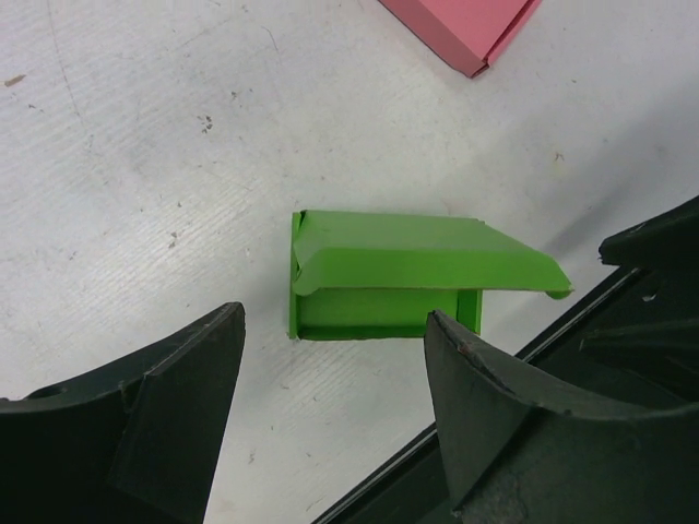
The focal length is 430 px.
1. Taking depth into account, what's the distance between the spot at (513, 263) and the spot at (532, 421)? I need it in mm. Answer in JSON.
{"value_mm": 155}
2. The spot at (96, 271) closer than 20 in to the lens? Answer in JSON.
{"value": true}
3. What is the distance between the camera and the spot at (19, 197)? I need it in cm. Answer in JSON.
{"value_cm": 25.7}
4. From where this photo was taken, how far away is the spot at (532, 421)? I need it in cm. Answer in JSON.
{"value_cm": 6.2}
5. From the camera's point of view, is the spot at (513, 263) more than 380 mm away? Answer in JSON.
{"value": false}
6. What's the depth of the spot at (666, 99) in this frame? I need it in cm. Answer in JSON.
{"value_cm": 35.4}
